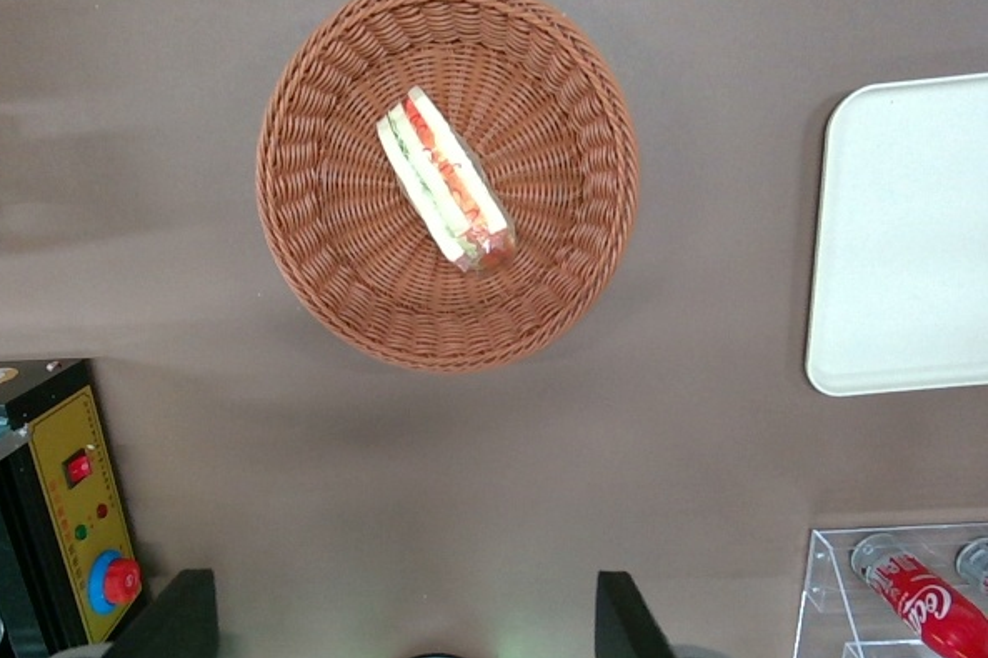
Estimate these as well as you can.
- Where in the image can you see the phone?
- This image doesn't seem to have a phone in it.
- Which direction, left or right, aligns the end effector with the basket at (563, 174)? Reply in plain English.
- Relative to my fingers, the basket at (563, 174) is on my right.
